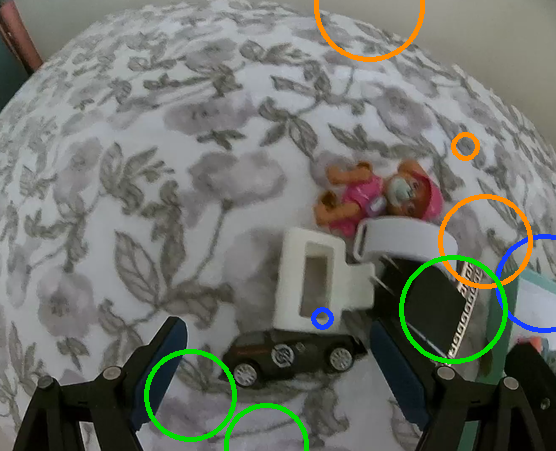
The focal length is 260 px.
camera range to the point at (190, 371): 0.13 m.
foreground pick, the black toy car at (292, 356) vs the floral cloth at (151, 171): The black toy car.
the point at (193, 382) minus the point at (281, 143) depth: -0.06 m.
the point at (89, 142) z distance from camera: 0.19 m.
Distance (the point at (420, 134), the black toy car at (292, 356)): 0.20 m.
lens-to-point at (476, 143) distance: 0.19 m.
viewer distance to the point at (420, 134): 0.19 m.
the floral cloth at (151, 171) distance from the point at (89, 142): 0.10 m.
